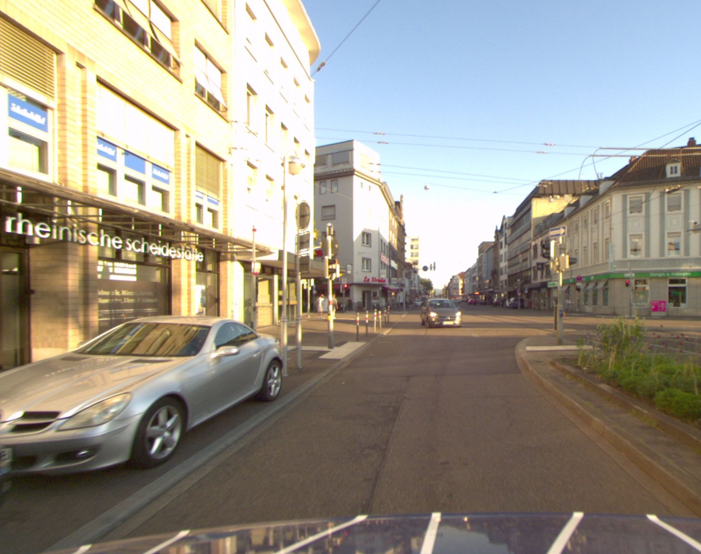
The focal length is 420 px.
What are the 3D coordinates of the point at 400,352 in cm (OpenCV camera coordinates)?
(157, 226, 1231)

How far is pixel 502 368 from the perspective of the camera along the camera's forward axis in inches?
347

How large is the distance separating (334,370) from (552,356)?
17.9 feet

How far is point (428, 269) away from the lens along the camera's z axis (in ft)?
167

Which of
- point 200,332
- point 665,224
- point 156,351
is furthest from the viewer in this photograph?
point 665,224

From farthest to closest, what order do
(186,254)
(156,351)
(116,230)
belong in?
(186,254) > (116,230) > (156,351)

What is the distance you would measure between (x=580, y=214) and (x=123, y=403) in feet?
156

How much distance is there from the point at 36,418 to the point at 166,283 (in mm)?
9865

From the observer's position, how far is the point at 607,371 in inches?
251

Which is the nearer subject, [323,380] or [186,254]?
[323,380]

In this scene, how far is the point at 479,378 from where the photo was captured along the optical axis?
800 cm

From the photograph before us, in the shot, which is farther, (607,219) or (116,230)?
(607,219)

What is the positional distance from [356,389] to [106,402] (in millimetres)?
4388

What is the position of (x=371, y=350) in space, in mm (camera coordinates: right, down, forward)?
(776, 2333, 13290)

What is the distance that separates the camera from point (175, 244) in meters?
13.1

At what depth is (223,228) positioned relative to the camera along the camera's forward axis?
16204 mm

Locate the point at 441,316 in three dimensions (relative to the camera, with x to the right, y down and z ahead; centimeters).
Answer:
(466, 199, 2046)

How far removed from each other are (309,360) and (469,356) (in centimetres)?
427

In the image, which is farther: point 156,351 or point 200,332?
point 156,351

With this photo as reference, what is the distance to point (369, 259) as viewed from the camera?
5246cm

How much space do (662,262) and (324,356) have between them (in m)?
33.1

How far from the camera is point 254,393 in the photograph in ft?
19.9

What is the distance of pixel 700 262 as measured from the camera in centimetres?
2930
